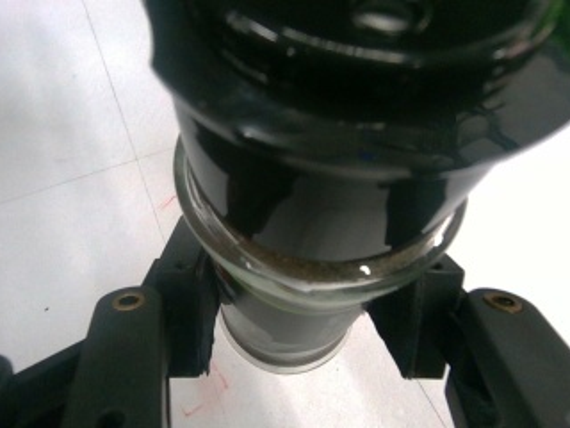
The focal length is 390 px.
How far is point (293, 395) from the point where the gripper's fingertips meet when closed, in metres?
0.109

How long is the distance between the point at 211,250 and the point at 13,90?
0.297 m

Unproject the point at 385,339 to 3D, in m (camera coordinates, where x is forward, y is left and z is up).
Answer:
(0.090, -0.023, -0.029)

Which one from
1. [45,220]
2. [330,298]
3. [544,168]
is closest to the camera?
[330,298]

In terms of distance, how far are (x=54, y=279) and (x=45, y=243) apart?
24mm

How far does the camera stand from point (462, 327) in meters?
0.073

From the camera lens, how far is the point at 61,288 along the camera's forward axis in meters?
0.203

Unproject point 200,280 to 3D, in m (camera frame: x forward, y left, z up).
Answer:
(0.077, 0.017, -0.013)

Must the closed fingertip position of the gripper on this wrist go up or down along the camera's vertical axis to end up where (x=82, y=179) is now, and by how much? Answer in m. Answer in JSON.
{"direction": "up", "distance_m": 0.029}

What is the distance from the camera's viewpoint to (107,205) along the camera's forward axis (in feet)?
0.756

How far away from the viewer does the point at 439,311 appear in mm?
79

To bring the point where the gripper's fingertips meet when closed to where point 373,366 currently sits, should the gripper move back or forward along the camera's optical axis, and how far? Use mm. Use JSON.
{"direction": "forward", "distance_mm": 83}

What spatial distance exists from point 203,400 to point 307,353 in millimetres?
83

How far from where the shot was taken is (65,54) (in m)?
0.293

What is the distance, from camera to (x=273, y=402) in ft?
0.604

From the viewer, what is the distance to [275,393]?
0.186m

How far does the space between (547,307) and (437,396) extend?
0.082 m

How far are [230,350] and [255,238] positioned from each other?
0.492 feet

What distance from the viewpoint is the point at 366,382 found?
19.1 centimetres

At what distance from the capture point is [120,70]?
0.945ft

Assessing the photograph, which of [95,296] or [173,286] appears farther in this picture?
[95,296]

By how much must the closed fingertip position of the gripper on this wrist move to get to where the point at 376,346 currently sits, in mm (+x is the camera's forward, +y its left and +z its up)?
(88, -46, -61)

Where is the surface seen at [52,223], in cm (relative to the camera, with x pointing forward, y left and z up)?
(22.2, 14.0, -0.6)

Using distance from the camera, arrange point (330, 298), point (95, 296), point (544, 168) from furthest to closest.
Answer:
point (544, 168), point (95, 296), point (330, 298)

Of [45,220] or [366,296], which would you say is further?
[45,220]

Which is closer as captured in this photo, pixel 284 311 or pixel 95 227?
pixel 284 311
